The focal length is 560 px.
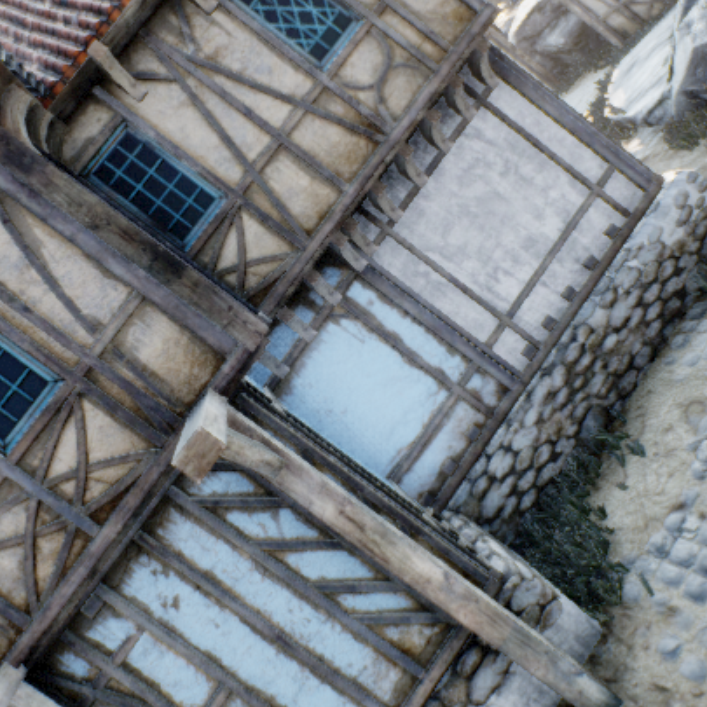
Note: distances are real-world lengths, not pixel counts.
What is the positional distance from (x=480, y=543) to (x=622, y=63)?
510 inches

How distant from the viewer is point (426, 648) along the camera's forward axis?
538cm

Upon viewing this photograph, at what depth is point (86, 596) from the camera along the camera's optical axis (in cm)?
463

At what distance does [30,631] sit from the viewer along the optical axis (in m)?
4.37

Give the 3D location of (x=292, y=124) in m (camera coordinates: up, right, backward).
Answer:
(2.44, -0.66, -5.64)

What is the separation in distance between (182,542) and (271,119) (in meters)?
4.18

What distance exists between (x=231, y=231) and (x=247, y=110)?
129 cm

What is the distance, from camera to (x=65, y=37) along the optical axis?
195 inches

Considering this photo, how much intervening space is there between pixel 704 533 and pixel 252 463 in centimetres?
397

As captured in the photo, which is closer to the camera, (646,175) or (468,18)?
(468,18)

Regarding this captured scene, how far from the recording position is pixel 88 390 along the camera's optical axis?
4313 millimetres

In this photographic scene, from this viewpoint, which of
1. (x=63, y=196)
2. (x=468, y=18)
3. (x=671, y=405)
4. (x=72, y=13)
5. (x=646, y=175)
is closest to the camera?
(x=63, y=196)

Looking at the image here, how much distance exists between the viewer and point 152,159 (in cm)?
537

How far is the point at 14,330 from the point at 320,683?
3924 millimetres

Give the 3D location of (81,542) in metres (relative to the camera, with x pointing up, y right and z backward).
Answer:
(-1.49, -2.20, -4.44)

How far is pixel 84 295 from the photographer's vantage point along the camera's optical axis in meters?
4.27

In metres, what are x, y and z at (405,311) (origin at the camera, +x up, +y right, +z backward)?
(0.53, 0.58, -6.71)

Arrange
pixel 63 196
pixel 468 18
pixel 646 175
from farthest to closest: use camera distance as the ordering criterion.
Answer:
1. pixel 646 175
2. pixel 468 18
3. pixel 63 196

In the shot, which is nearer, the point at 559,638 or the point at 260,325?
the point at 260,325

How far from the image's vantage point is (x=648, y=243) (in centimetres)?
710

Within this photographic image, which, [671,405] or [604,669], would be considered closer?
[604,669]

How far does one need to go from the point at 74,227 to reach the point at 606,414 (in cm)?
617

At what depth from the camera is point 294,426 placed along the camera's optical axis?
497cm
